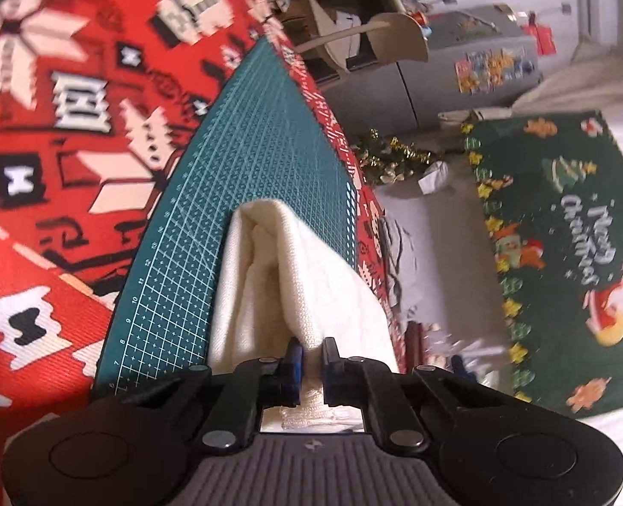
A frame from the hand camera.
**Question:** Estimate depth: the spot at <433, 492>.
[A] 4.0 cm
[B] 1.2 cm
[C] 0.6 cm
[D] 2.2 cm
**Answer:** A

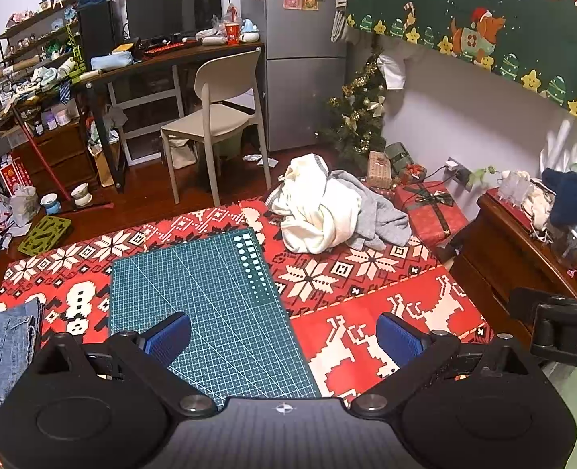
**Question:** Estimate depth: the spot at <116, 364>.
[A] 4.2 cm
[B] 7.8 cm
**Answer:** B

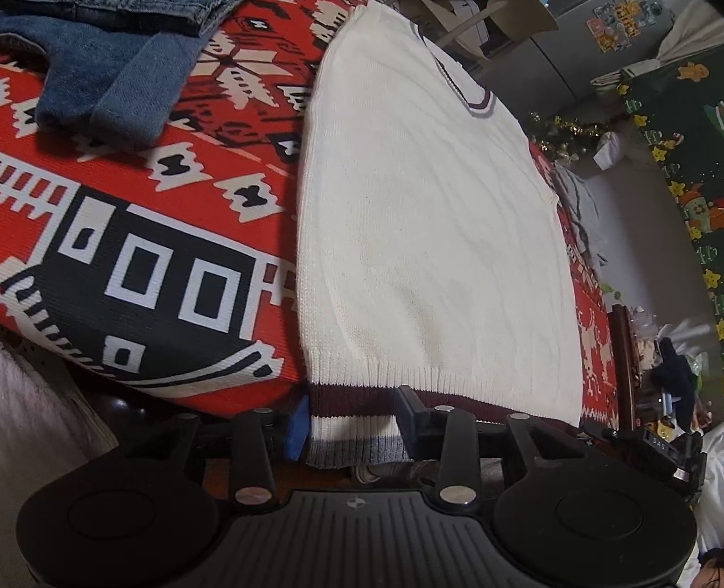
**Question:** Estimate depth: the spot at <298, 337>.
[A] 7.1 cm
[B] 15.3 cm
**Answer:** B

